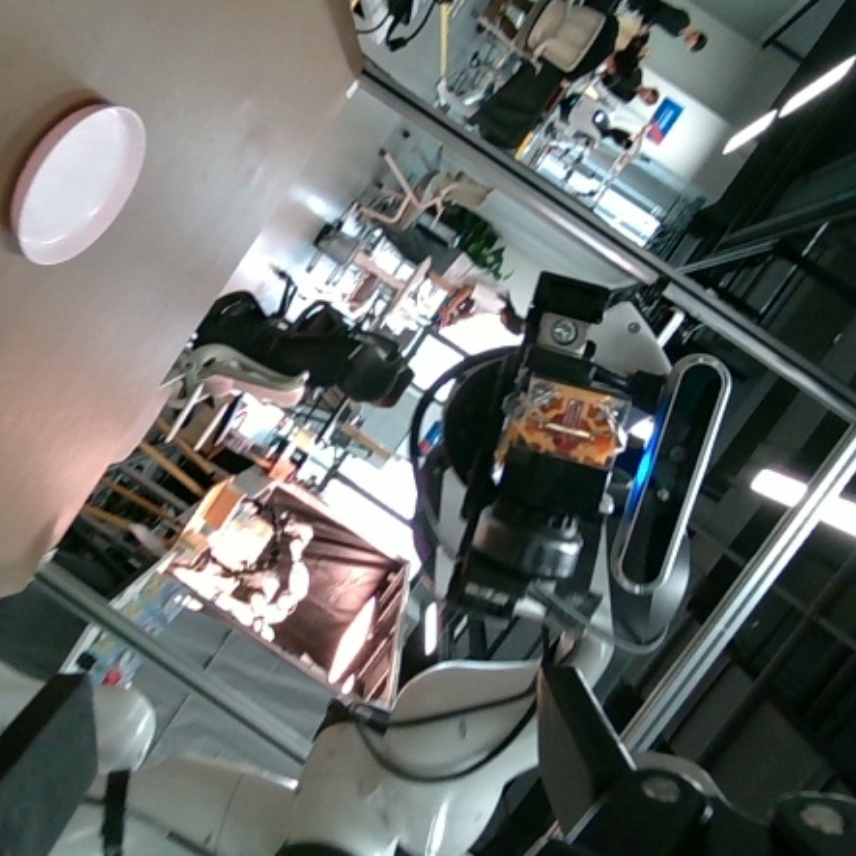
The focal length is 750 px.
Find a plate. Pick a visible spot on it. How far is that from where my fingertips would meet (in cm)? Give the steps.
Where the fingertips would meet: at (322, 683), depth ≈ 16.4 cm
Plate: at (78, 178), depth ≈ 77.2 cm
Forward = object depth - fingertip depth = 77.2 - 16.4 = 60.8 cm
Right of the fingertips ≈ -29.1 cm
Down from the fingertips ≈ -29.2 cm
Straight-line distance = √(forward² + right² + down²) = √(60.8² + (-29.1)² + (-29.2)²) = 73.5 cm
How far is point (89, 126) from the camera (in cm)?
72.6
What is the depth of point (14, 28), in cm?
58.3
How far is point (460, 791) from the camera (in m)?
0.510
